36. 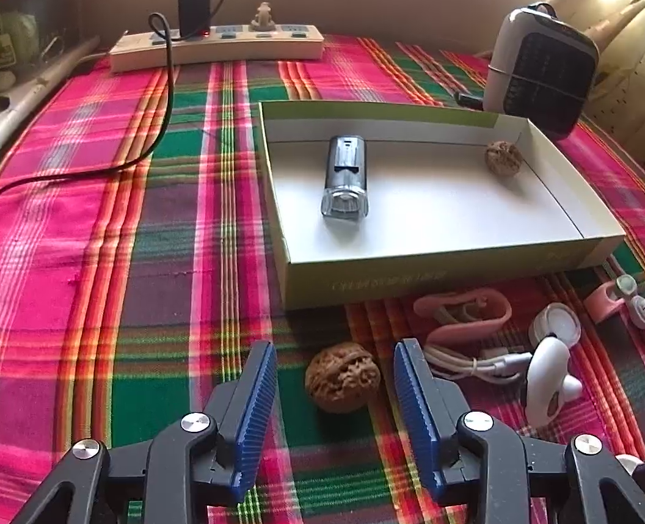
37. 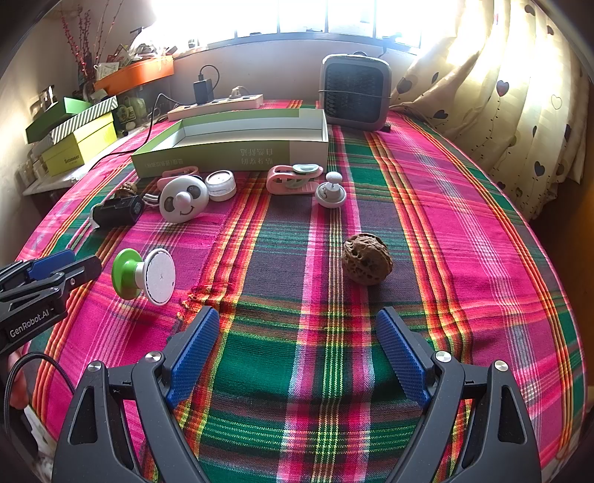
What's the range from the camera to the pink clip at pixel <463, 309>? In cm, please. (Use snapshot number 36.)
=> Estimated at 17.7 cm.
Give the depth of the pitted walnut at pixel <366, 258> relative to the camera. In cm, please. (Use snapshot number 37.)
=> Roughly 12.2 cm from the viewpoint.
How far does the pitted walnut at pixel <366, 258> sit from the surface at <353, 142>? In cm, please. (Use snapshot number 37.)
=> Somewhere around 24.3 cm.
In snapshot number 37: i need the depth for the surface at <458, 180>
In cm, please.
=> 23.7 cm from the camera.
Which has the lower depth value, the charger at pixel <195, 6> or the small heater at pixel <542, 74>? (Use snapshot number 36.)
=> Pretty sure it's the small heater.
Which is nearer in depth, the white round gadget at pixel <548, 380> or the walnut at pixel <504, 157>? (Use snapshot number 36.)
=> Should be the white round gadget.
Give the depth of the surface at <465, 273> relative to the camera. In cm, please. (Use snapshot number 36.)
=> 18.8 cm.
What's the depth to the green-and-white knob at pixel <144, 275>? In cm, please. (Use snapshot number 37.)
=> Depth: 10.1 cm.
